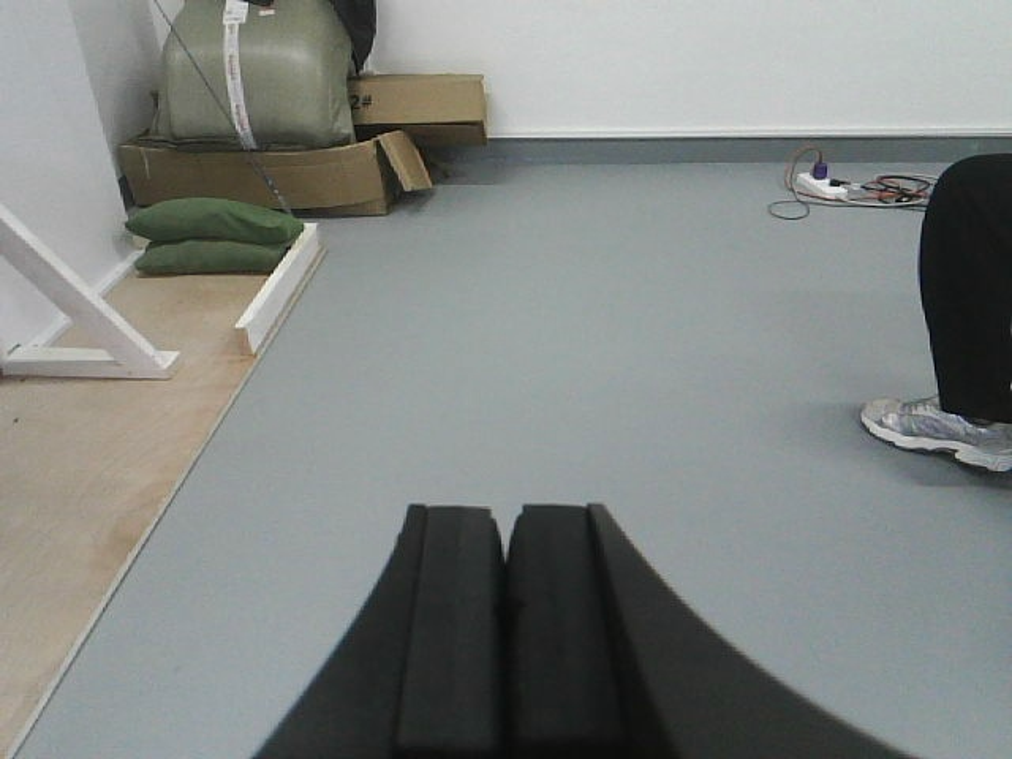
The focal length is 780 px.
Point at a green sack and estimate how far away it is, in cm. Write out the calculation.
Location: (187, 217)
Opposite edges: (128, 218), (302, 223)
Size in pixels = sqrt((302 - 128)^2 + (223 - 218)^2) = 174 px
Real size ≈ 48.1 cm
Distance from the camera = focal length * real size / size in pixels = 780 * 48.1 / 174 = 215.6 cm
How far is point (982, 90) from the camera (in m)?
2.94
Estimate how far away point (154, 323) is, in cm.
205.5
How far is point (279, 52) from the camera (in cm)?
251.2
